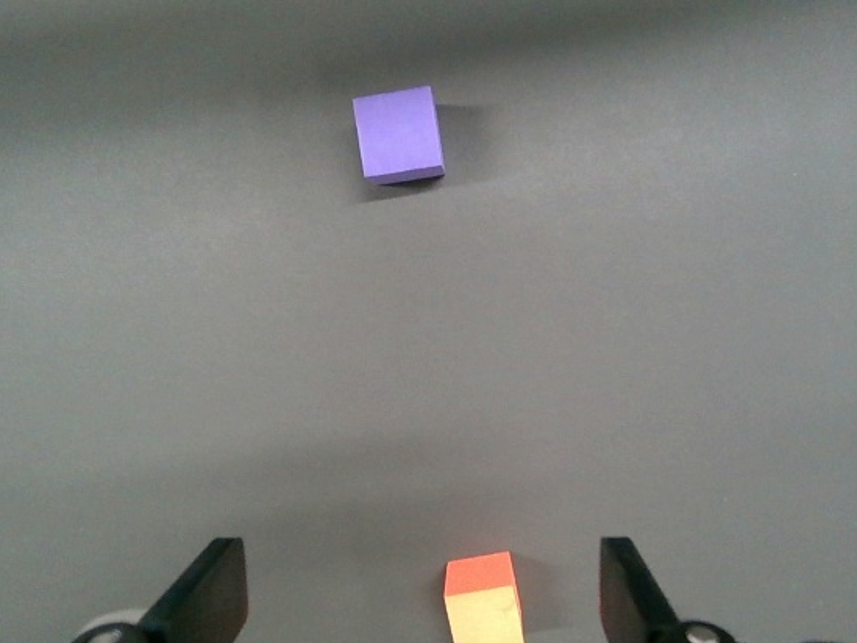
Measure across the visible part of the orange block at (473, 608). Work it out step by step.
Physical size ≈ 6.3 cm
Edges: (446, 613), (519, 600)
Size in the image = √((519 - 446)² + (613 - 600)²) = 74 px
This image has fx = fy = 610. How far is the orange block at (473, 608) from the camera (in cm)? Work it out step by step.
Depth = focal length × physical size / size in the image = 610 × 6.3 / 74 = 51.9 cm
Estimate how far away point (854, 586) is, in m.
0.563
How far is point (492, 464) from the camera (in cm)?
55.9
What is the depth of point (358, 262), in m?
0.535
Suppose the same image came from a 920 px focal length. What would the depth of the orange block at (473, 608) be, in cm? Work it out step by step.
Depth = focal length × physical size / size in the image = 920 × 6.3 / 74 = 78.3 cm
